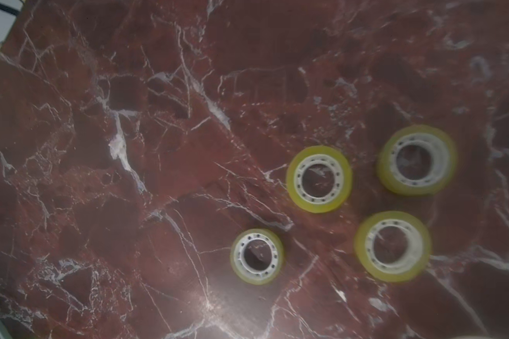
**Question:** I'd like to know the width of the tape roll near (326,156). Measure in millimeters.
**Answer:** ~47 mm

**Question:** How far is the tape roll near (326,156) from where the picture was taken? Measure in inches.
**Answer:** ~7.8 in

